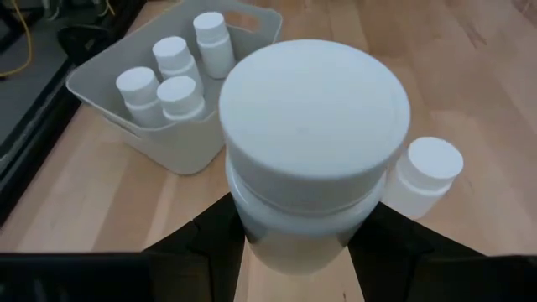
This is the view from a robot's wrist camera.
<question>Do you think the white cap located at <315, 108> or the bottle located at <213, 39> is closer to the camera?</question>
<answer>The white cap.</answer>
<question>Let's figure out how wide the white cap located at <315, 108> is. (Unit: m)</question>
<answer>0.030 m.</answer>
